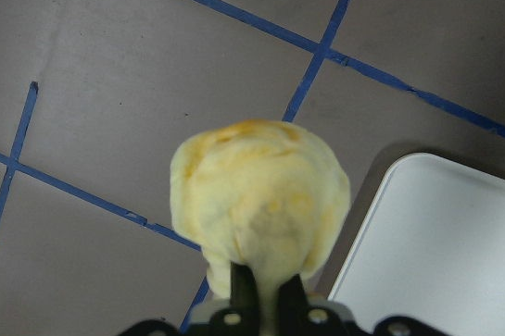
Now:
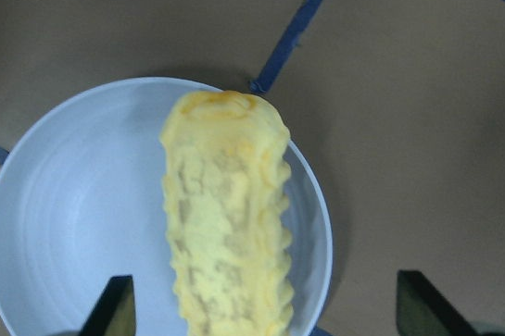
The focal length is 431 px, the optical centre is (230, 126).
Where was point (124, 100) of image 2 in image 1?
out of view
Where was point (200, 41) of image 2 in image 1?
out of view
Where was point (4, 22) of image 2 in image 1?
out of view
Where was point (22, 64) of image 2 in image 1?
out of view
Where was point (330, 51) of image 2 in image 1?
out of view
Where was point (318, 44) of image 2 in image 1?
out of view
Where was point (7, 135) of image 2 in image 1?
out of view
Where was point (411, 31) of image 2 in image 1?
out of view
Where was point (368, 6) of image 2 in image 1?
out of view
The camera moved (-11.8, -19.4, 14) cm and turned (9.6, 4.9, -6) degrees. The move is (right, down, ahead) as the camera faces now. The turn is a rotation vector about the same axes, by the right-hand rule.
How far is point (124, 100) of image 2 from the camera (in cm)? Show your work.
Match in image 1: out of view, so can't triangulate
Depth by eye ≈ 25.0 cm
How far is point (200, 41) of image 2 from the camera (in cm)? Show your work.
Match in image 1: out of view, so can't triangulate
Depth by eye ≈ 25.9 cm
